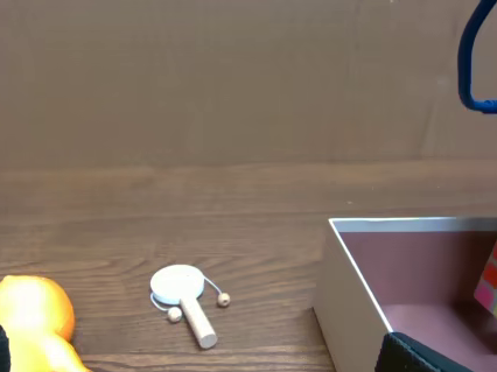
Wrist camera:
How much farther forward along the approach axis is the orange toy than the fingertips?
Around 13.7 cm forward.

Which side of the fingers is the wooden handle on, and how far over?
For the wooden handle: 0.1 cm right.

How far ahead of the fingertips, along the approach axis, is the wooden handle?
Around 16.4 cm forward.

